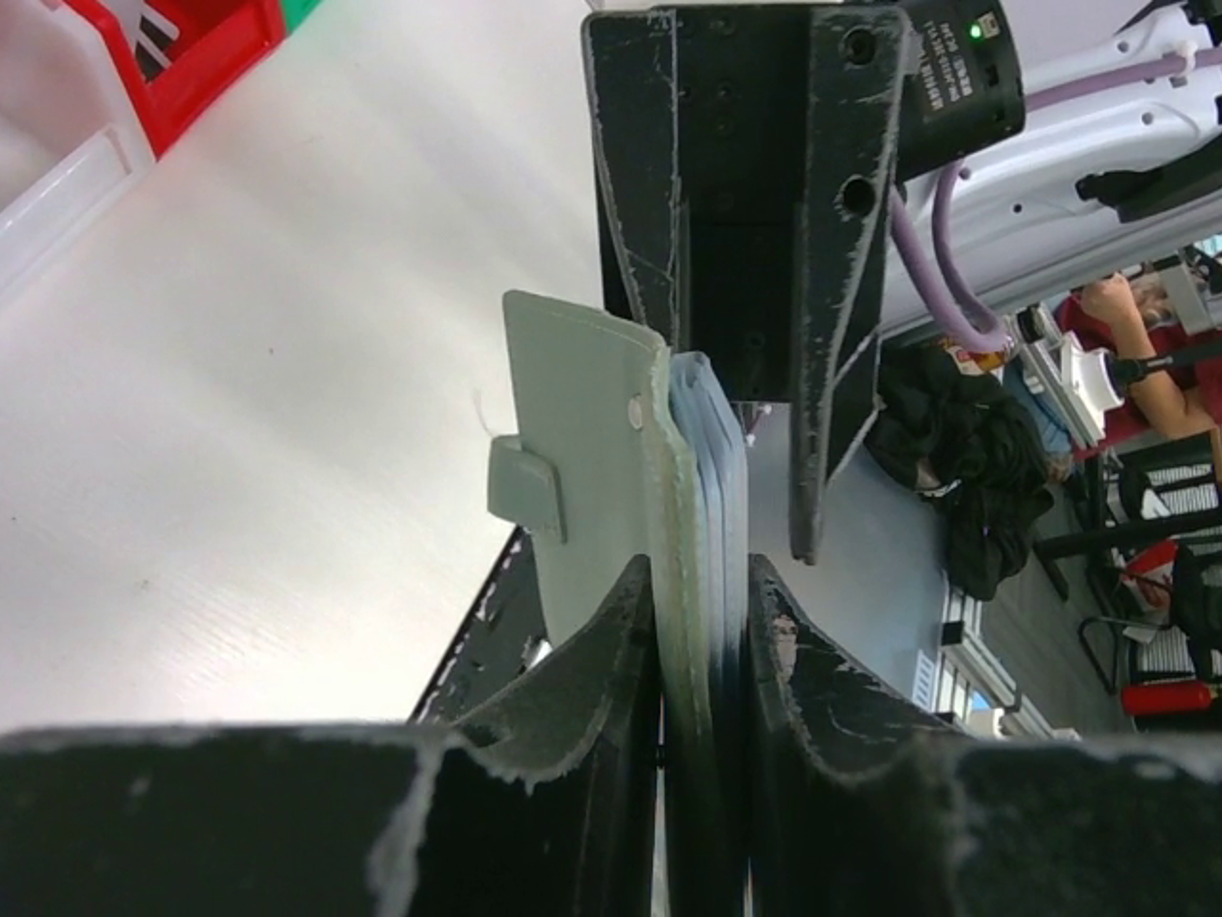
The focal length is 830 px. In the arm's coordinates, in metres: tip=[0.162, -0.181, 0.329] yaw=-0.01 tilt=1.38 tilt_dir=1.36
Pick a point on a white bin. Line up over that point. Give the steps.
White bin: pixel (4, 77)
Going straight down, the gripper lands at: (160, 714)
Gap right in the image ≈ -0.125 m
Gap up in the image ≈ 0.247 m
Image right, in the arm's axes = (cos(yaw), sin(yaw)) = (cos(-0.01), sin(-0.01)) = (1.000, -0.010)
Image up, in the arm's axes = (-sin(yaw), cos(yaw)) = (0.010, 1.000)
Move = gap right * image right + gap up * image up = -0.125 * (1.000, -0.010) + 0.247 * (0.010, 1.000) = (-0.123, 0.248) m
New position = tip + move = (0.162, -0.181) + (-0.123, 0.248) = (0.039, 0.067) m
Distance to move = sqrt((-0.123)^2 + 0.248^2) = 0.277 m
Lined up to begin with (within 0.02 m)? 0.277 >= 0.02, so no
